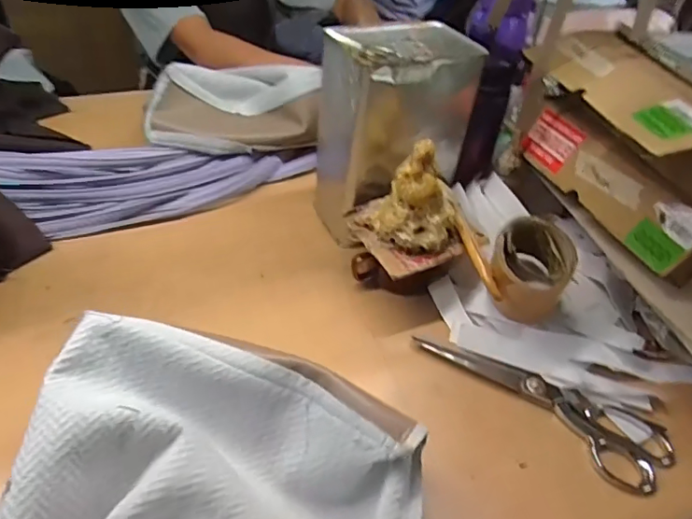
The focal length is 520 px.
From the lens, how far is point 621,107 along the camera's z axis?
475 mm

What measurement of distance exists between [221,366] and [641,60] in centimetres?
50.6

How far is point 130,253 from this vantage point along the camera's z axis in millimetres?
602

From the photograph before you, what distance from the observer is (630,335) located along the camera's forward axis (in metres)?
0.541

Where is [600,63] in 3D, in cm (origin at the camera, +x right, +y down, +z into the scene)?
(26.7, -20.5, 54.6)

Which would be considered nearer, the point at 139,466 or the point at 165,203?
the point at 139,466

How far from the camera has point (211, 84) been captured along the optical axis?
0.725 metres

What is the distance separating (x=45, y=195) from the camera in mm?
617

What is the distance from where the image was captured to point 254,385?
390mm

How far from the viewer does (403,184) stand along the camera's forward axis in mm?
529

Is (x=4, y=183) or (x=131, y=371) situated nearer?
(x=131, y=371)

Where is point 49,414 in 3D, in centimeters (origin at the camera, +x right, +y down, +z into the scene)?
(-19.4, 10.2, 34.2)

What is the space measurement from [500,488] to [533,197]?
1.263 feet

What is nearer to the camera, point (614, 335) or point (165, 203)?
point (614, 335)

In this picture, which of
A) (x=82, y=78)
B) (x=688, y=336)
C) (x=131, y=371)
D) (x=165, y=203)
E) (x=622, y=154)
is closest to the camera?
(x=131, y=371)

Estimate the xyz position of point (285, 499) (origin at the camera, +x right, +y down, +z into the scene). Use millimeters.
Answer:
(-44, 176, 382)

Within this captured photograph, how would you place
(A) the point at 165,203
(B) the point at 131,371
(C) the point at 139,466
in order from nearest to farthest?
(C) the point at 139,466 → (B) the point at 131,371 → (A) the point at 165,203

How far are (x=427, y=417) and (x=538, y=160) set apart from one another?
1.084 feet

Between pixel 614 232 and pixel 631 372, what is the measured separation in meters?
0.140

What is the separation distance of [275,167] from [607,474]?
530 millimetres

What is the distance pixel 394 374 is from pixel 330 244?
20.0cm

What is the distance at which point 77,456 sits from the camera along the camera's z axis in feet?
1.102

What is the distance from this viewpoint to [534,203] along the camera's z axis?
0.683 meters
